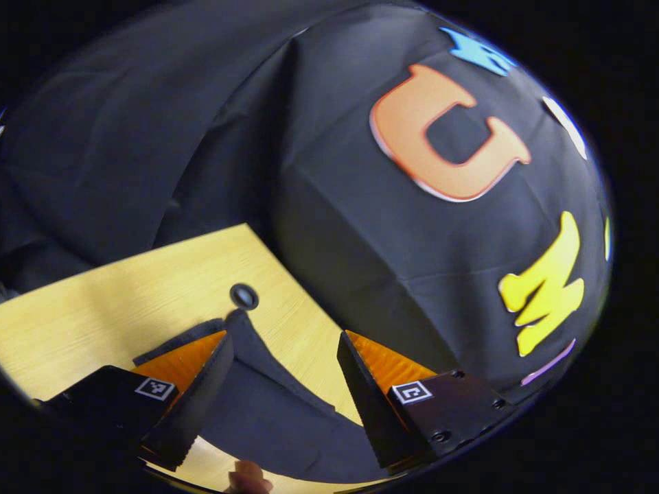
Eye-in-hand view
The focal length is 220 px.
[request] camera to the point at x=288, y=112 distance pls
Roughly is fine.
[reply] About 40 cm.
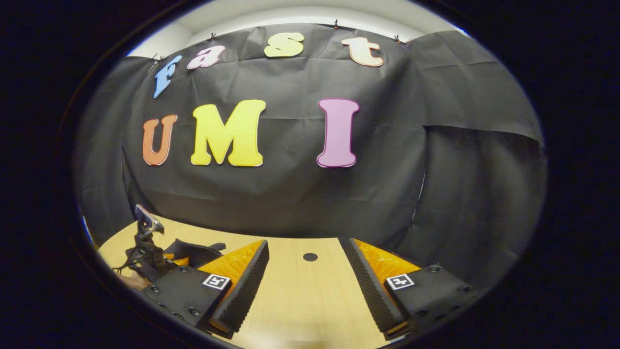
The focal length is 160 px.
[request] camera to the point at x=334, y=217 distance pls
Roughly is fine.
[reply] About 85 cm.
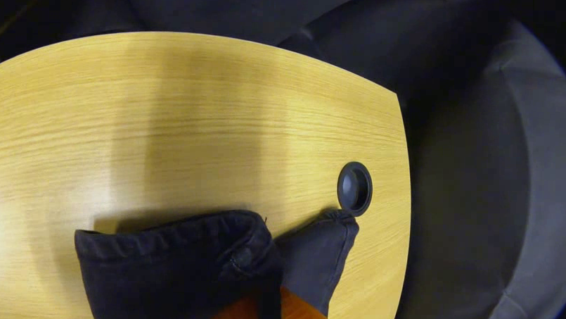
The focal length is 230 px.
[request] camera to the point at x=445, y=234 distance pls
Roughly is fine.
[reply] About 25 cm.
